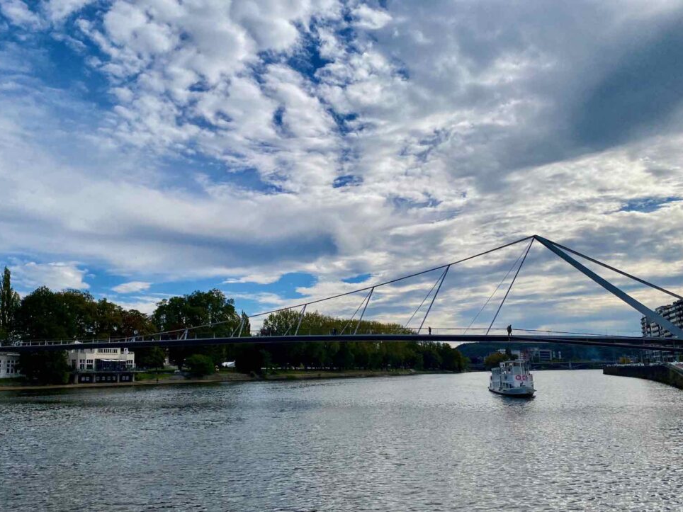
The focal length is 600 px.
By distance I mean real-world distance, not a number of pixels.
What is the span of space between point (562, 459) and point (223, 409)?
1516 inches

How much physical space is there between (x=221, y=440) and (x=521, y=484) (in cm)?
2088

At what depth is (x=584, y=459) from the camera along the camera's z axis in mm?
31936

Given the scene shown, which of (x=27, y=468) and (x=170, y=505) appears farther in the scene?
(x=27, y=468)

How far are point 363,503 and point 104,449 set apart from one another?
65.5 ft

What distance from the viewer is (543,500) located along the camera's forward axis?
23569mm

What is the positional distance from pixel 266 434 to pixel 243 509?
20.1m

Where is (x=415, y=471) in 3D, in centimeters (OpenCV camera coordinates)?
(357, 1039, 2914)

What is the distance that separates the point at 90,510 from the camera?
22.6 meters

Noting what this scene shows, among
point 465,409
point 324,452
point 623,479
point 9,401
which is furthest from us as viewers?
point 9,401

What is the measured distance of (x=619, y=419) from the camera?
50.1 meters

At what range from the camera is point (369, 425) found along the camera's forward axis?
4649 centimetres

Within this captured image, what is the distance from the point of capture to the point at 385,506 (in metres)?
23.0

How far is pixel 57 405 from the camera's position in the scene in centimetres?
6714

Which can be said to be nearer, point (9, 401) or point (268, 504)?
point (268, 504)

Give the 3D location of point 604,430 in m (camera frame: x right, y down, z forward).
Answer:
(18.64, 12.44, 42.85)

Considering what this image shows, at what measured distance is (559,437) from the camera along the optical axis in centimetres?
4002

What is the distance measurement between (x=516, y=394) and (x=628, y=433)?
37.5 meters

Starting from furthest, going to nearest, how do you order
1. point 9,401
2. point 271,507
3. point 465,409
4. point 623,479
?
point 9,401 > point 465,409 > point 623,479 > point 271,507

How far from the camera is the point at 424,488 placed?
25.9 metres

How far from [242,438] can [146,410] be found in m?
25.0

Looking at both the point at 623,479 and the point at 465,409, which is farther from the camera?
the point at 465,409

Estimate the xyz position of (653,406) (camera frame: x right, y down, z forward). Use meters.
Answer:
(32.86, 15.84, 63.53)
